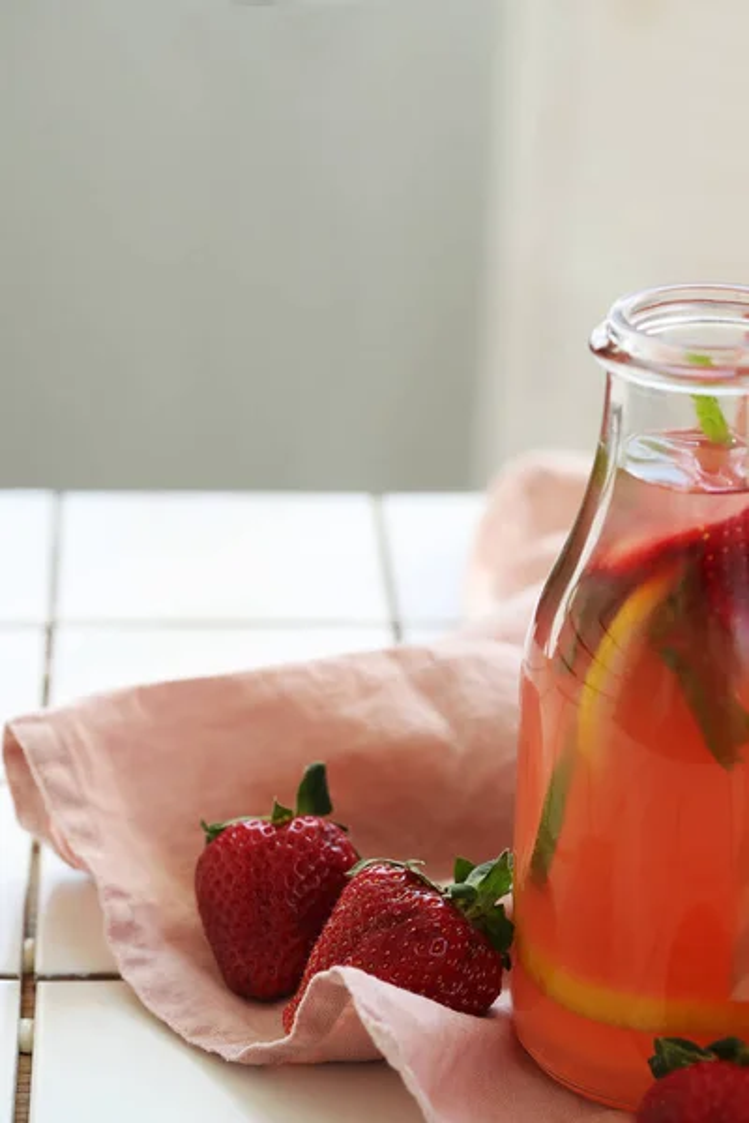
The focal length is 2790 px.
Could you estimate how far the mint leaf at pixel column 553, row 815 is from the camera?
About 50.7 centimeters.
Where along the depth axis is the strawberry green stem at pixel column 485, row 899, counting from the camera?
It's roughly 53.1 centimeters from the lens.
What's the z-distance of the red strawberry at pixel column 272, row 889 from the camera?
55.2 centimeters or so.
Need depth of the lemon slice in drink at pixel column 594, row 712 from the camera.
Approximately 49.5 centimeters.
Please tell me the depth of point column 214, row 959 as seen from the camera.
57.4 centimeters from the camera.
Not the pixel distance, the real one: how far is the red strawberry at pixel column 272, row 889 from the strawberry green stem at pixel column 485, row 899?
Best guess: 4.6 centimeters.
